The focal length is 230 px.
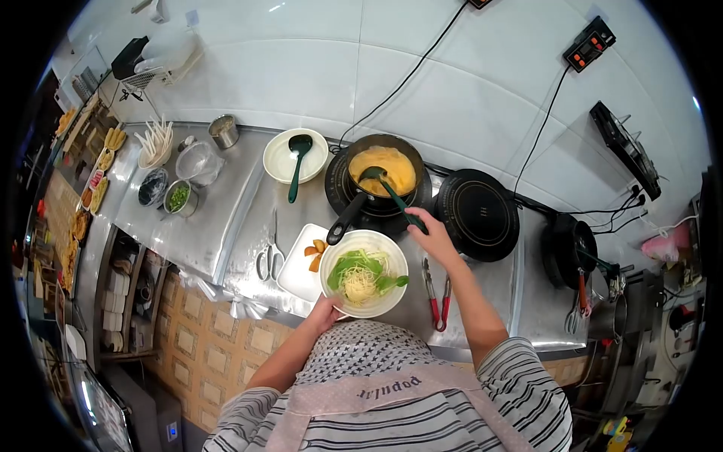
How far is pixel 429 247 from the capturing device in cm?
44.6

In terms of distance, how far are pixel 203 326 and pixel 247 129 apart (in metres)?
1.336

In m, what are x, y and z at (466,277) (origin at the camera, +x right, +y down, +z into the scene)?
(0.196, 0.102, 0.411)

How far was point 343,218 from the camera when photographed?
1.657 ft

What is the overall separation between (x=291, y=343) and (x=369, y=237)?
0.342m

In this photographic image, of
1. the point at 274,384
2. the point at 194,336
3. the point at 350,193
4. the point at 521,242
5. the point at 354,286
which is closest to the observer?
the point at 274,384

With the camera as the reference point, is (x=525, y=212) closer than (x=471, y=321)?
No

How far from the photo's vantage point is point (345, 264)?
0.628 m

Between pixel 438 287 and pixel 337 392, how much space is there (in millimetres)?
486

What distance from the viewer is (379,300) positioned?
59.2 centimetres

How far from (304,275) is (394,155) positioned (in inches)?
17.30

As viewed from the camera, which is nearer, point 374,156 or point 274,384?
point 274,384

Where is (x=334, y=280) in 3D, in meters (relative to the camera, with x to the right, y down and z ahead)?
(-0.081, 0.148, 0.604)

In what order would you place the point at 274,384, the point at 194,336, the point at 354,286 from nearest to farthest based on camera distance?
the point at 274,384
the point at 354,286
the point at 194,336

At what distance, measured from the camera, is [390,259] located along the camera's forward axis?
0.628 meters

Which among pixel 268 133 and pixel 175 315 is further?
pixel 175 315

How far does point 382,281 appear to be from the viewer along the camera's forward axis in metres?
0.595

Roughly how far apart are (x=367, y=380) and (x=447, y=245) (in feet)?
0.972

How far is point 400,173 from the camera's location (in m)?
0.659

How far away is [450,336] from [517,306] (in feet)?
0.962

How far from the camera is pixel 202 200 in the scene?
709 millimetres

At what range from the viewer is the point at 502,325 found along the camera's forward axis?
0.367 m

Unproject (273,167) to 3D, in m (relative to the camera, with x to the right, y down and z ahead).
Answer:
(-0.313, -0.198, 0.733)
